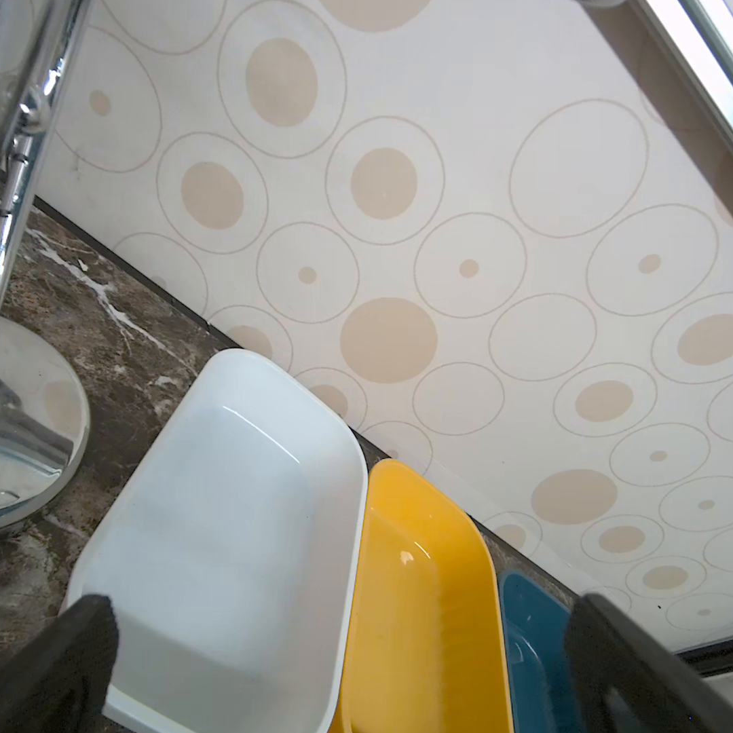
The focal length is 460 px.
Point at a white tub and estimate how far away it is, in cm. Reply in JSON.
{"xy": [218, 556], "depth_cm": 33.5}
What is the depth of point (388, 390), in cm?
53.4
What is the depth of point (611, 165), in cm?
37.1
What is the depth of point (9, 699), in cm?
6.6
